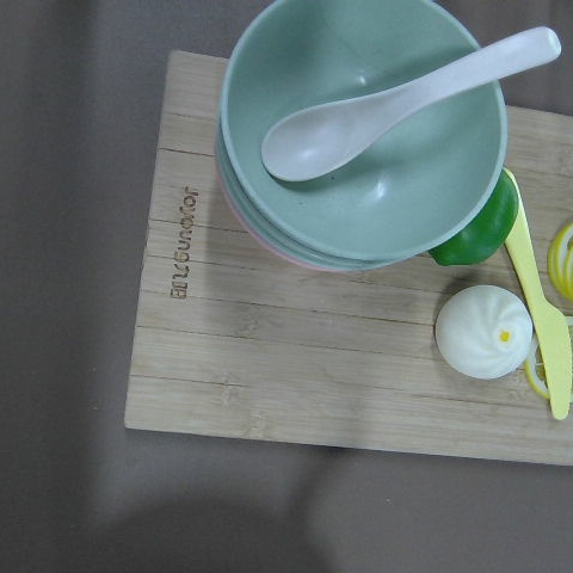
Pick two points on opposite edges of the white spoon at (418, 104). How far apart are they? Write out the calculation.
Actual size ~ 14.9 cm
Edges: (262, 160), (559, 55)
Size in the image = sqrt((559 - 262)**2 + (160 - 55)**2) = 315 px
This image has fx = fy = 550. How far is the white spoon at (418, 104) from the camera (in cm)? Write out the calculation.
Depth = focal length * actual size / size in the image = 550 * 14.9 / 315 = 26.0 cm
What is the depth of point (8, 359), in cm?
34.6
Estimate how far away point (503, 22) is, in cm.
38.4
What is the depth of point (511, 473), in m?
0.383
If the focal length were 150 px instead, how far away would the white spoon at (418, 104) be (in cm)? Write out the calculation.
Depth = focal length * actual size / size in the image = 150 * 14.9 / 315 = 7.1 cm
